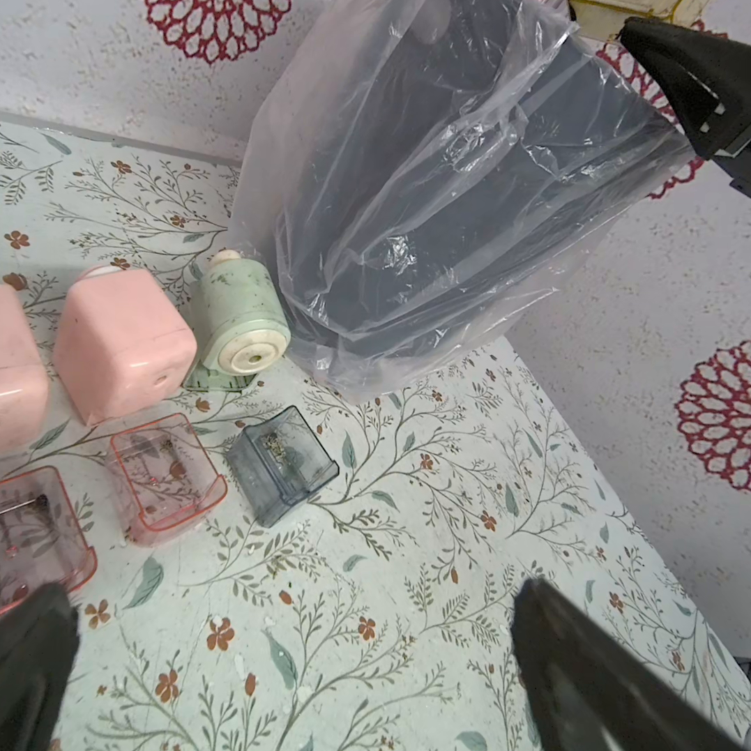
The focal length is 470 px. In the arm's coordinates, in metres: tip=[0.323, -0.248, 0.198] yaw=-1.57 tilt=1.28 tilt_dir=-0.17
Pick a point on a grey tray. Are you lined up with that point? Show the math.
Grey tray: pixel (285, 476)
Spot straight below the gripper: (108, 724)
Gap right in the picture: about 0.083 m
Gap up in the picture: about 0.135 m
Picture right, in the arm's axes = (cos(yaw), sin(yaw)) = (cos(-1.57), sin(-1.57)) = (0.001, -1.000)
Picture up, in the arm's axes = (-sin(yaw), cos(yaw)) = (1.000, 0.001)
Move = gap right * picture right + gap up * picture up = 0.083 * (0.001, -1.000) + 0.135 * (1.000, 0.001) = (0.135, -0.083) m
Goal = tip + move = (0.323, -0.248) + (0.135, -0.083) = (0.458, -0.331) m
Length of the move = sqrt(0.135^2 + (-0.083)^2) = 0.158 m
Lined up (within 0.02 m)? 0.158 >= 0.02, so no
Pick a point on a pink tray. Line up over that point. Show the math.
Pink tray: pixel (17, 542)
Spot straight below the gripper: (108, 724)
Gap right in the picture: about -0.064 m
Gap up in the picture: about 0.065 m
Picture right, in the arm's axes = (cos(yaw), sin(yaw)) = (cos(-1.57), sin(-1.57)) = (0.001, -1.000)
Picture up, in the arm's axes = (-sin(yaw), cos(yaw)) = (1.000, 0.001)
Move = gap right * picture right + gap up * picture up = -0.064 * (0.001, -1.000) + 0.065 * (1.000, 0.001) = (0.065, 0.064) m
Goal = tip + move = (0.323, -0.248) + (0.065, 0.064) = (0.388, -0.184) m
Length of the move = sqrt(0.065^2 + 0.064^2) = 0.091 m
Already lined up (within 0.02 m)? 0.091 >= 0.02, so no
